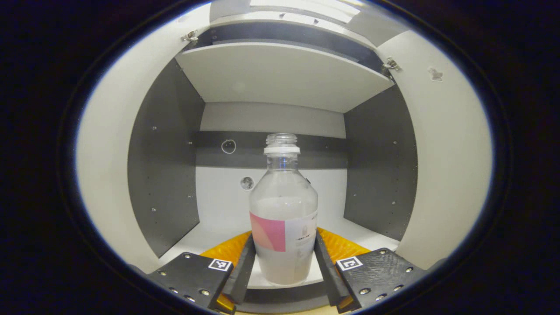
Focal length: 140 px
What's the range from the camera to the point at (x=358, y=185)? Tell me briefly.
It's roughly 416 mm from the lens.
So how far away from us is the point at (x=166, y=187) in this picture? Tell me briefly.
217 mm from the camera.
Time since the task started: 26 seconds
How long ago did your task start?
26 seconds ago
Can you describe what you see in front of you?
I see a clear bottle with a white ring at its neck and a pink and white label, standing between my gripper's fingers. Behind it is the inside of a cabinet with white and dark grey panels. My view is round, with black around the edges.
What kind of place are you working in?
I'm working in what looks like a white and dark grey cabinet.
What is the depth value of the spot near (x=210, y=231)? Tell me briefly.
333 mm.
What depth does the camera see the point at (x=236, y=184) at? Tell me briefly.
Roughly 399 mm.
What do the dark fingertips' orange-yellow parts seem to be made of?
Plastic or rubber
